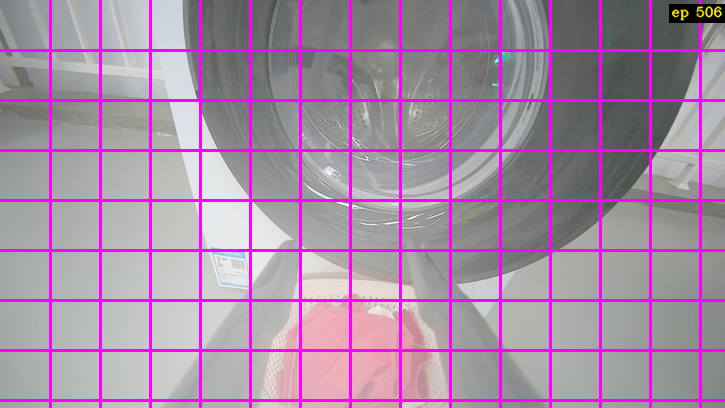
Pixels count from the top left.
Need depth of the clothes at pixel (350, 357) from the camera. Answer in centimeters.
37.2 centimeters.
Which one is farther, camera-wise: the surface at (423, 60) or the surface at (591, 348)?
The surface at (591, 348).
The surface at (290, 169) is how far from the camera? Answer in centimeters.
37.3 centimeters.
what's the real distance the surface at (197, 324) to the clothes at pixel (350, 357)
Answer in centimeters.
31.4 centimeters.
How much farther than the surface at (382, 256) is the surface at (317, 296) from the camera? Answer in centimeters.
10.5 centimeters.
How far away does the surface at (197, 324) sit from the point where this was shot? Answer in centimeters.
50.0 centimeters.
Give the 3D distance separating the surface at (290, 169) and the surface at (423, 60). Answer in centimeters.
21.6 centimeters.
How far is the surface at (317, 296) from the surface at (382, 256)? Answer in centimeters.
17.6 centimeters.
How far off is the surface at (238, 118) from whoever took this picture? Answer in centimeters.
33.5 centimeters.
